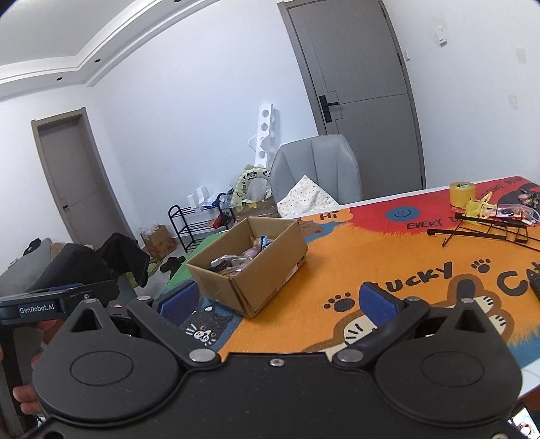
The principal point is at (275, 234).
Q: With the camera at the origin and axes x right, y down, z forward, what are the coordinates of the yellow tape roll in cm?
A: (47.9, -8.2, 52.3)
